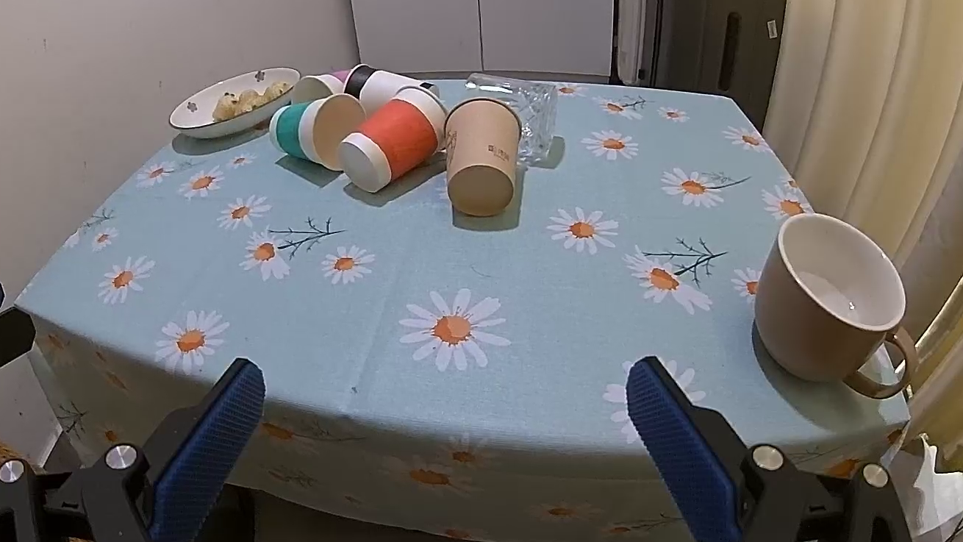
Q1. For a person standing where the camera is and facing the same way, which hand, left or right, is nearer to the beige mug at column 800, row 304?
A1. right

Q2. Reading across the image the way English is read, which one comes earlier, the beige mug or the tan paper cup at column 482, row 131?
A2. the tan paper cup

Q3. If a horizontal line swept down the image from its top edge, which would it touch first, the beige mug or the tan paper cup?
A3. the tan paper cup

